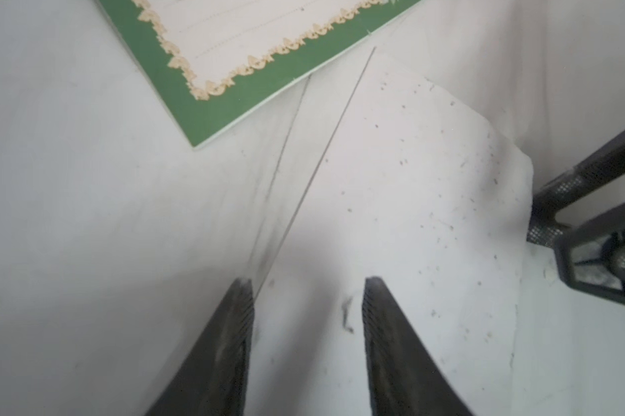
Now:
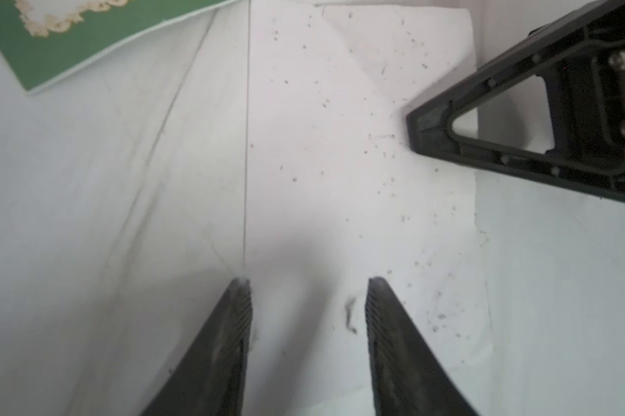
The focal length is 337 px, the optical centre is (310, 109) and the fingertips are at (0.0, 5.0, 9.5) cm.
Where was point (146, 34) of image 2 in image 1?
[281, 92]
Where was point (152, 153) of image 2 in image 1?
[270, 190]
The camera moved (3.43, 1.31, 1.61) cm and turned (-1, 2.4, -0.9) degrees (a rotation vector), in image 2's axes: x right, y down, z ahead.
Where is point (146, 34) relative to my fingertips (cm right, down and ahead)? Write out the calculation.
Same point in image 1: (281, 92)
Lens distortion: small
Corrected for the turn = (281, 92) rotated by (1, -2.4, 0.9) degrees = (267, 85)
Disparity in x = 267 − 146 = 121 px
Pixels from centre = 267 − 310 = -43 px
Depth = (focal length × move right − pixels from centre × move ahead) ÷ disparity = (337 × 3.43 − (-43) × 1.61) ÷ 121 = (1155.91 − (-69.23)) ÷ 121 = 1225.14 ÷ 121 = 10.1 cm
Right of the camera ≈ -5.0 cm
Down from the camera ≈ -2.1 cm
Offset = (right, down, depth) − fingertips = (-5.0, -2.1, 10.1) − (0.0, 5.0, 9.5) = (-5.0, -7.1, 0.6) cm
Between the fingers? no
